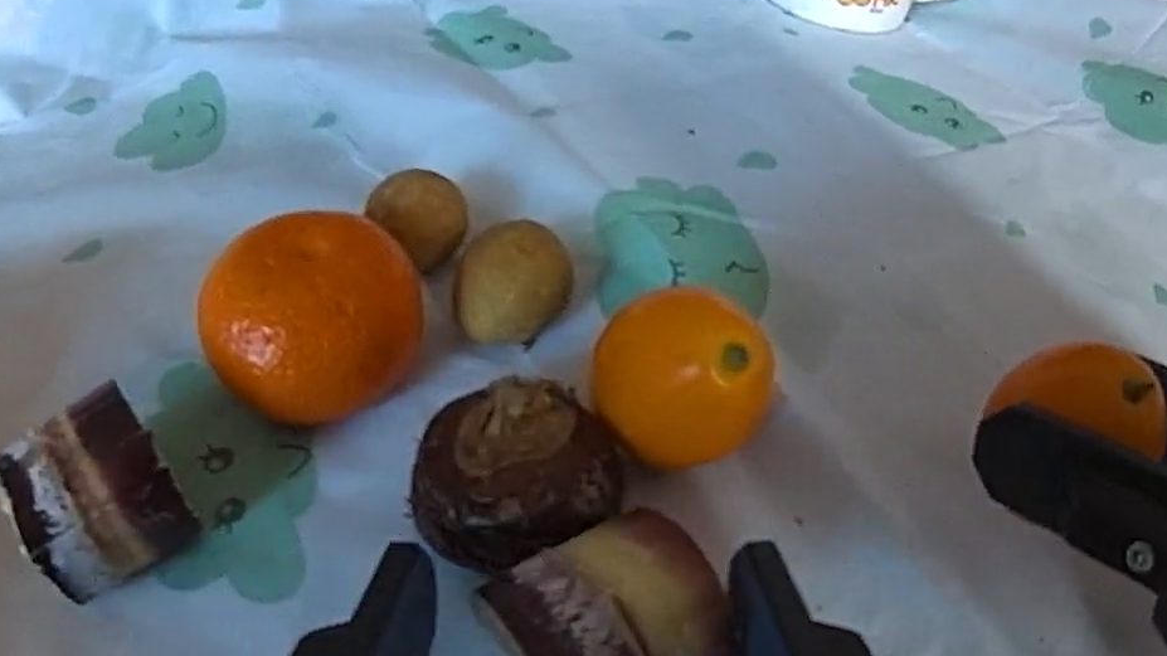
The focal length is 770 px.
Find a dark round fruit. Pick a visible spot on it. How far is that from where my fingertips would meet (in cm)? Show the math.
Where the fingertips would meet: at (578, 570), depth ≈ 13.1 cm
Dark round fruit: at (516, 472), depth ≈ 12.6 cm
Ahead = object depth - fingertip depth = 12.6 - 13.1 = -0.5 cm
Right of the fingertips ≈ -1.0 cm
Down from the fingertips ≈ -1.8 cm
Distance = √(ahead² + right² + down²) = √((-0.5)² + (-1.0)² + (-1.8)²) = 2.1 cm
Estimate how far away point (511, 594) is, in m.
0.100
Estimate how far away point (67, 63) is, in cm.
26.2
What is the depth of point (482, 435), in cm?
12.9
